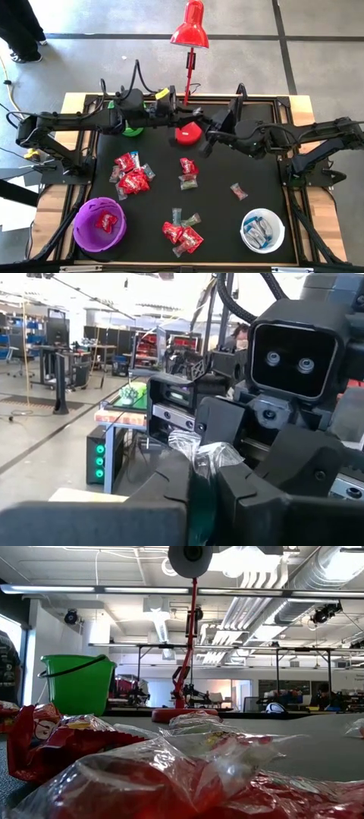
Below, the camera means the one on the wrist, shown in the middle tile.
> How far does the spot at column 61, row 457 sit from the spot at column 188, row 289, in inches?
approx. 145.0 inches
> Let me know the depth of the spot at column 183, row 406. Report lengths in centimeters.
approx. 18.9 centimeters
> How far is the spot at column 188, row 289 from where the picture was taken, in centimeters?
approx. 458.9 centimeters
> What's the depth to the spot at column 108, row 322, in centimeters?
approx. 526.7 centimeters
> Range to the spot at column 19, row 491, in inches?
approx. 79.9 inches
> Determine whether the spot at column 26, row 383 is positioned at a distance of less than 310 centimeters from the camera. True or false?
false
